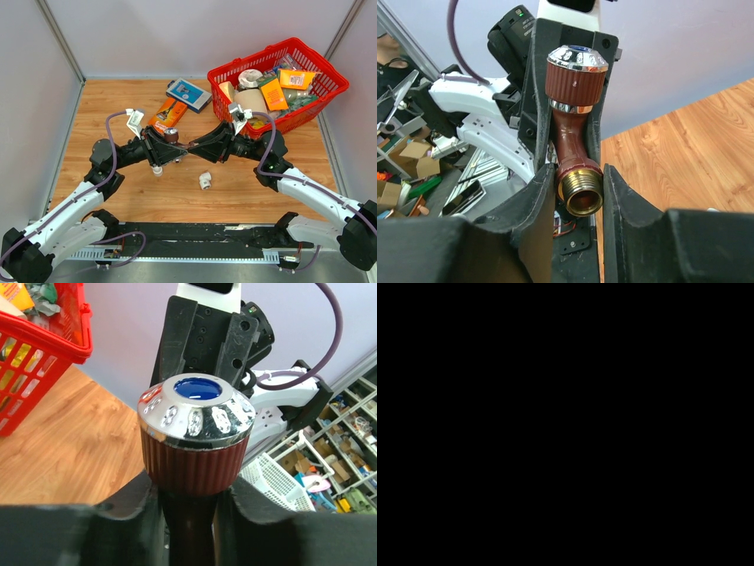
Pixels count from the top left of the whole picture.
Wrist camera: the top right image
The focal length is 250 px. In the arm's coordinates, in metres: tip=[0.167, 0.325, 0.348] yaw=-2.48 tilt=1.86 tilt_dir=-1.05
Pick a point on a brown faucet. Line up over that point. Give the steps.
Brown faucet: pixel (570, 127)
Where the gripper would land: (568, 170)
Gap right in the image ≈ 0.008 m
Gap up in the image ≈ 0.023 m
Image right, in the arm's axes = (cos(yaw), sin(yaw)) = (cos(-2.48), sin(-2.48)) = (-0.789, -0.614)
Image up, in the arm's axes = (-sin(yaw), cos(yaw)) = (0.614, -0.789)
Move = gap right · image right + gap up · image up = 0.008 · (-0.789, -0.614) + 0.023 · (0.614, -0.789) = (0.008, -0.023) m
New position = tip + move = (0.167, 0.325) + (0.008, -0.023) = (0.175, 0.302) m
Distance to move = √(0.008² + (-0.023)²) = 0.024 m
Already lined up (within 0.02 m)? 0.024 ≥ 0.02, so no
